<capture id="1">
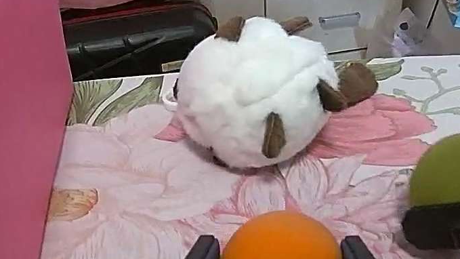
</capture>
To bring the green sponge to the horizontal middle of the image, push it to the left.
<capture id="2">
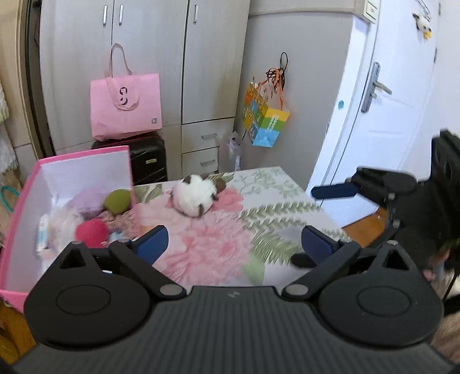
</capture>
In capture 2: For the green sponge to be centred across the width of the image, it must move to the right.
